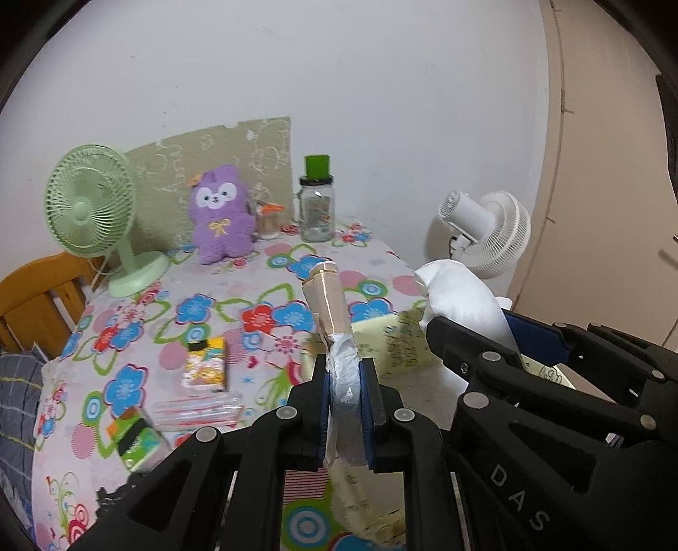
* **the spot at pixel (x=384, y=98) depth:** 53.3 cm
* **the spot at pixel (x=399, y=163) depth (from camera):** 65.6 cm
* **Distance (the spot at pixel (x=288, y=88), the spot at pixel (x=284, y=286)):** 46.6 cm
* **more remote of the spot at pixel (x=208, y=263) and the spot at pixel (x=284, y=286):** the spot at pixel (x=208, y=263)
* **the spot at pixel (x=381, y=335) camera distance:** 22.1 cm
* **the spot at pixel (x=288, y=88) depth estimate:** 45.3 cm
